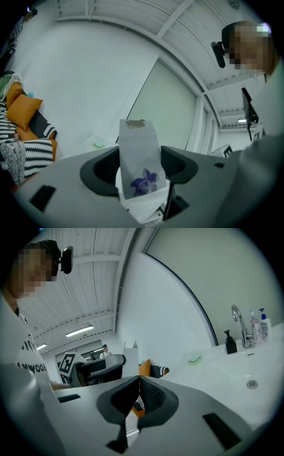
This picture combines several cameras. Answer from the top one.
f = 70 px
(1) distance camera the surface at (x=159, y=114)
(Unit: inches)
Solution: About 42in
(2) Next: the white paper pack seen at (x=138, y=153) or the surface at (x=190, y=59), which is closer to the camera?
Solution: The white paper pack seen at (x=138, y=153)
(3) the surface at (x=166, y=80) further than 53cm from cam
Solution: Yes
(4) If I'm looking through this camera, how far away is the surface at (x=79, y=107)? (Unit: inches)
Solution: About 20in
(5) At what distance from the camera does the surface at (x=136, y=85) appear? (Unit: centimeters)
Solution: About 77cm
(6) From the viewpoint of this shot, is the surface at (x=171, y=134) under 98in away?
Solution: Yes
